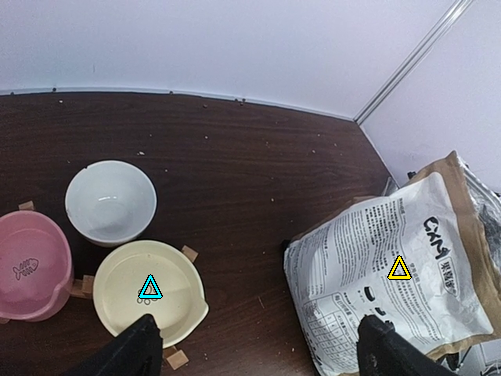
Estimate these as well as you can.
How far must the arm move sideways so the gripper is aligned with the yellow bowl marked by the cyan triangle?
Left 13.2 cm.
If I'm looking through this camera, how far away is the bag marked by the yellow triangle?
22.5 cm.
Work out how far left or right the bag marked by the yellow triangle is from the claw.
Right 13.6 cm.
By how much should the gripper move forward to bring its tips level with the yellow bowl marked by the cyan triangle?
15.3 cm.
